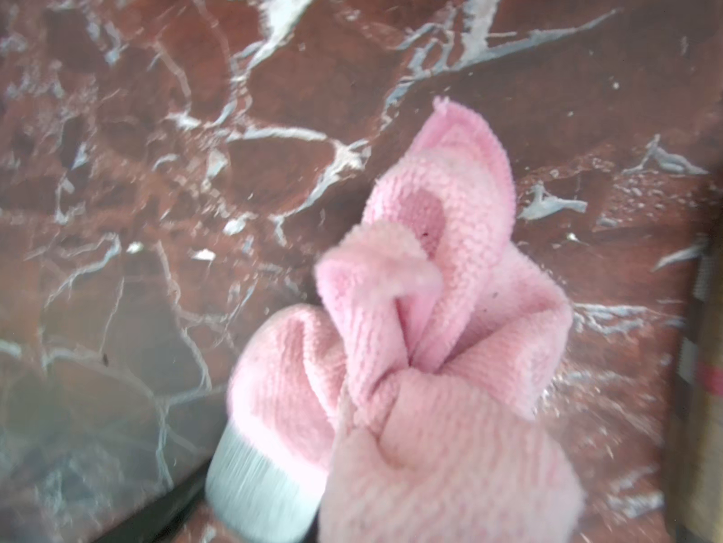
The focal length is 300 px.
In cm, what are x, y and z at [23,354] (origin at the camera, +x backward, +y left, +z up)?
(-25.8, 26.6, -6.1)

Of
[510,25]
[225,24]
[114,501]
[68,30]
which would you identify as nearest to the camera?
[510,25]

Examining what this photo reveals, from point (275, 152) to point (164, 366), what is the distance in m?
0.159

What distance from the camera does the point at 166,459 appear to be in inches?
9.51

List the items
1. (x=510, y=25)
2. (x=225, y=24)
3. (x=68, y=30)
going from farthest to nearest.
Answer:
(x=68, y=30)
(x=225, y=24)
(x=510, y=25)

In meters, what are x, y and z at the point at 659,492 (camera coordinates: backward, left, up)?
(-0.143, -0.148, -0.102)

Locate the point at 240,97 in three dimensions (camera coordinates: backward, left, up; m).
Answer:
(-0.154, 0.060, 0.081)

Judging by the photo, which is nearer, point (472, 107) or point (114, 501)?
point (472, 107)

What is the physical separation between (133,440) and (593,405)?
0.312 m

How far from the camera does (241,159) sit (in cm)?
16.2

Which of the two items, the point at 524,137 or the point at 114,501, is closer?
the point at 524,137

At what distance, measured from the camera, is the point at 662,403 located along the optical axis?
133 millimetres

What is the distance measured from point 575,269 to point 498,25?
100 mm

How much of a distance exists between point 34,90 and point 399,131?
0.719 feet

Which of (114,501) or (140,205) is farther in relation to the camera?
(114,501)

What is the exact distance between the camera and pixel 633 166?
0.376ft

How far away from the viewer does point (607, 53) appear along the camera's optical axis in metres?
0.109

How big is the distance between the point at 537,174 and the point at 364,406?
0.113 metres

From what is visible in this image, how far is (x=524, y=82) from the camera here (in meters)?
0.118

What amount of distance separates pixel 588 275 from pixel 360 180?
0.364 feet

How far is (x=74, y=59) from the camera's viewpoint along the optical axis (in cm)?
17.6

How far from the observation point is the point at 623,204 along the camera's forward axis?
0.390ft

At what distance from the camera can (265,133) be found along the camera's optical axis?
0.509ft
